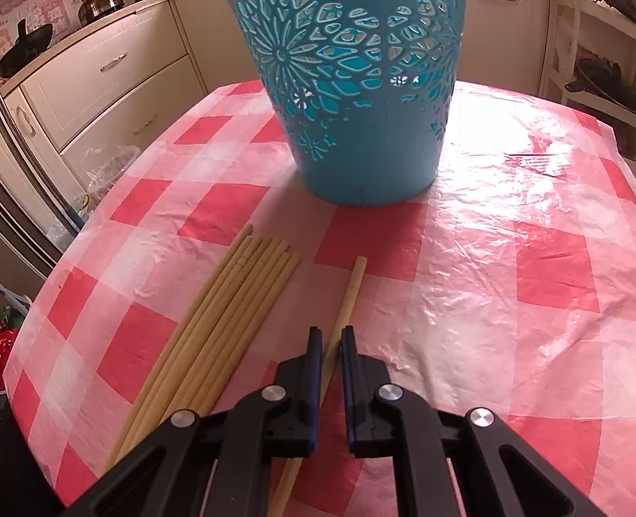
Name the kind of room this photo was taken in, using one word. Kitchen
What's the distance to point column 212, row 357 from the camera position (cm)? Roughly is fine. Close to 13 cm.
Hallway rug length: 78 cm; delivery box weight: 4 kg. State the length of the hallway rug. 78 cm
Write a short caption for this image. Gripper reaching for a wooden stick
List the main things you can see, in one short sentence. A blue patterned container, several wooden sticks and a black gripper are at a table with a red and white checked cloth, with cabinets and shelves behind.
